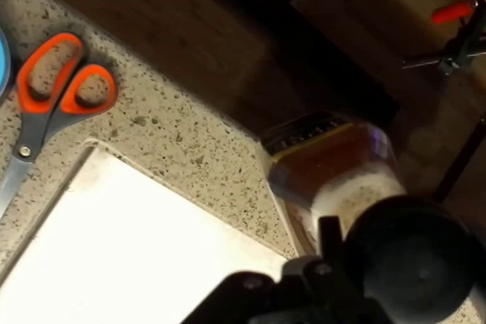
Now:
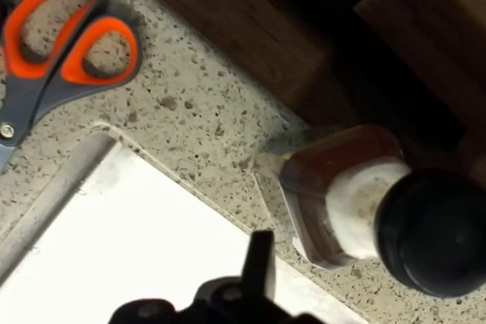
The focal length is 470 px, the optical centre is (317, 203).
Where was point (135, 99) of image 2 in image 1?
[115, 120]
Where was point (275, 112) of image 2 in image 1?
[219, 121]
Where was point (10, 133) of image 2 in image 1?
[27, 152]
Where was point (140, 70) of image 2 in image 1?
[116, 99]
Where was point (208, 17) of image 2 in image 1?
[154, 16]
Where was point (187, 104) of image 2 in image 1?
[153, 121]
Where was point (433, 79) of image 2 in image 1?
[368, 61]
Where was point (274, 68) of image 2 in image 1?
[220, 60]
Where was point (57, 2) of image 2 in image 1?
[51, 55]
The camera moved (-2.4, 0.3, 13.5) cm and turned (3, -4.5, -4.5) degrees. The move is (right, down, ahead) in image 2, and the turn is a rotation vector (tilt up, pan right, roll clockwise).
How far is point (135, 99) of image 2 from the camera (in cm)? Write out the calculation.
Same point in image 1: (115, 120)
Lens distortion: small
Without the rotation = (115, 120) rotated by (-3, 4.5, 4.5) degrees = (165, 134)
Parallax in y = 134 - 99 = 35 px
Pixels from centre = 134 - 203 = -69 px
Depth = (focal length * move down - pixels from centre * move ahead) / parallax = (470 * 0.3 - (-69) * 13.5) / 35 = (141 - (-931.5)) / 35 = 1072.5 / 35 = 30.6 cm
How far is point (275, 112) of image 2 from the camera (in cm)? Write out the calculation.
Same point in image 1: (219, 121)
Lens distortion: small
Without the rotation = (219, 121) rotated by (-3, 4.5, 4.5) degrees = (263, 141)
Parallax in y = 141 - 112 = 29 px
Pixels from centre = 141 - 203 = -62 px
Depth = (focal length * move down - pixels from centre * move ahead) / parallax = (470 * 0.3 - (-62) * 13.5) / 29 = (141 - (-837)) / 29 = 978 / 29 = 33.7 cm
